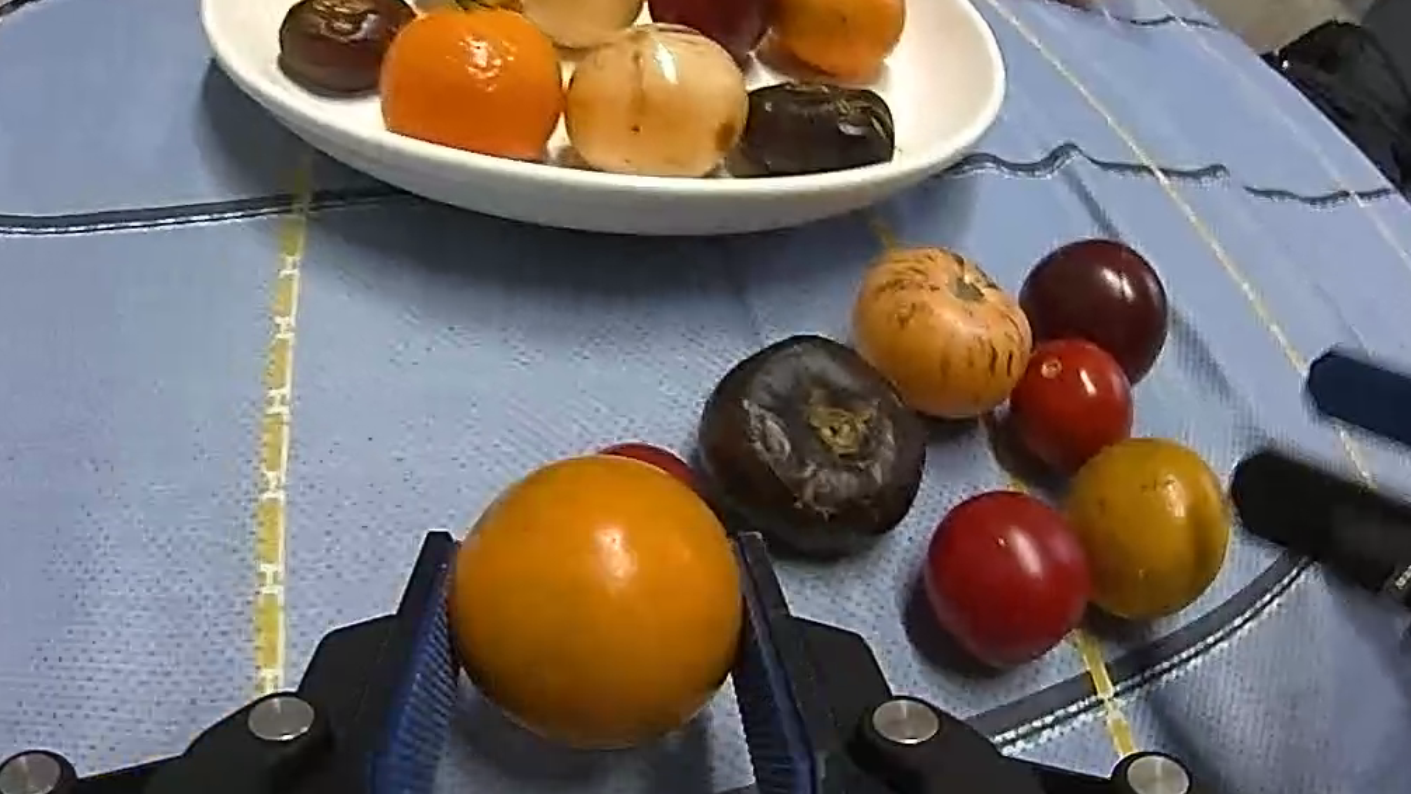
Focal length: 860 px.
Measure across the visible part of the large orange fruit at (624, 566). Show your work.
Real size: about 3.5 cm
Edges: (511, 714), (687, 487)
Size in the image = sqrt((687 - 511)^2 + (714 - 487)^2) = 287 px
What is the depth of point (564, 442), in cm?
17.5
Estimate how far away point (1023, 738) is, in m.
0.14
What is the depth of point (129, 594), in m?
0.14
